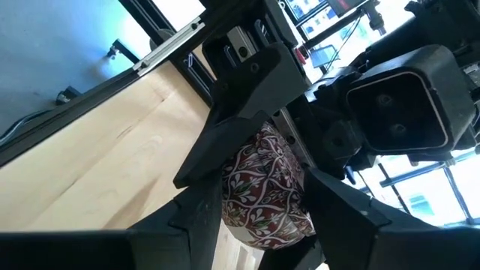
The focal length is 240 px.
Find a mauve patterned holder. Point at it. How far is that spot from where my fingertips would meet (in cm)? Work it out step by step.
Where the fingertips would meet: at (268, 176), depth ≈ 10.9 cm
Mauve patterned holder: at (267, 221), depth ≈ 9.4 cm
Ahead = object depth − fingertip depth = 9.4 − 10.9 = -1.5 cm
Right of the fingertips ≈ -0.2 cm
Down from the fingertips ≈ 1.5 cm
Straight-line distance = √(ahead² + right² + down²) = √((-1.5)² + (-0.2)² + 1.5²) = 2.1 cm
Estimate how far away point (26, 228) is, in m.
0.202
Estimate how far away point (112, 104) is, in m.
0.325
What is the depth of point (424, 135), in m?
0.119
